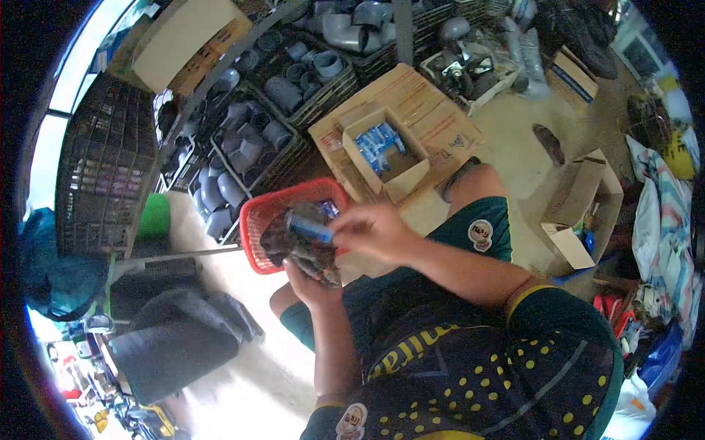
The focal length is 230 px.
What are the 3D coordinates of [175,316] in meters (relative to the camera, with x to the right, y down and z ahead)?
(-1.242, 0.591, 0.995)

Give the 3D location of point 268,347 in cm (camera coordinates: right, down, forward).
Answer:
(-62.4, 78.8, 121.2)

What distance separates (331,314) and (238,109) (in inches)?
39.09

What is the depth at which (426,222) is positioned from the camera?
0.971 metres

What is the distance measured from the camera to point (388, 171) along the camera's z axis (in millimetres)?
742

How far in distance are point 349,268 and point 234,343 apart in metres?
0.953

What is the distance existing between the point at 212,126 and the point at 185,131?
246 millimetres

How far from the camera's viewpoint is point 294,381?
1.258m

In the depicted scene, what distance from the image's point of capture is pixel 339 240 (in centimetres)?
32.8

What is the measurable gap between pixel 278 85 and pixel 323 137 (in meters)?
0.360

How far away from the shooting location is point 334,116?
0.747 m

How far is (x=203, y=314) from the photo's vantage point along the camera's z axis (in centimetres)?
107.1

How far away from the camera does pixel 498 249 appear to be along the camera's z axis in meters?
0.439

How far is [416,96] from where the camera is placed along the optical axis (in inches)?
28.38

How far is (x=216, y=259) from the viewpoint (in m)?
1.179

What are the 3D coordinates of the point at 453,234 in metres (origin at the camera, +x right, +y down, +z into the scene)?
(0.200, 0.019, 0.483)
